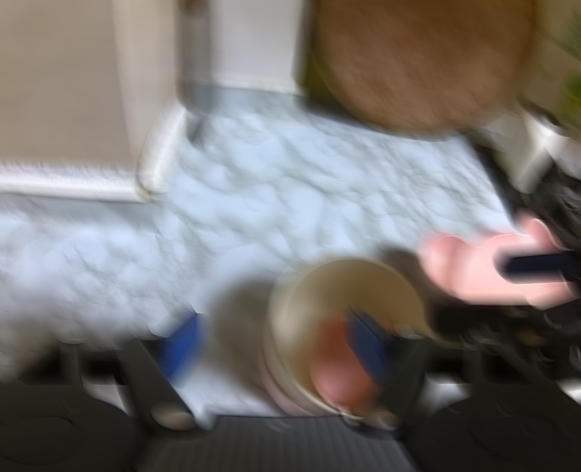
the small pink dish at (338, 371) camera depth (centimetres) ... 23.0
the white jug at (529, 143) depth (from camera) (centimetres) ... 44.9
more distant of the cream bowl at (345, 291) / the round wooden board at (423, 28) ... round wooden board
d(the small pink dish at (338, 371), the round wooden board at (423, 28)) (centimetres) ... 44.9
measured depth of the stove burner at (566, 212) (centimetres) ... 44.7
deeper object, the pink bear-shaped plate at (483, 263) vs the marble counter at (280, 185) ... marble counter
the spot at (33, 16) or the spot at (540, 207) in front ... spot at (33, 16)
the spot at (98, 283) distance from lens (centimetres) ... 29.9
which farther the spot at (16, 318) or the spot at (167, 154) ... spot at (167, 154)
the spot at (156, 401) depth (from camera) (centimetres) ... 6.4
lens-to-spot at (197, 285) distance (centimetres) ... 31.9
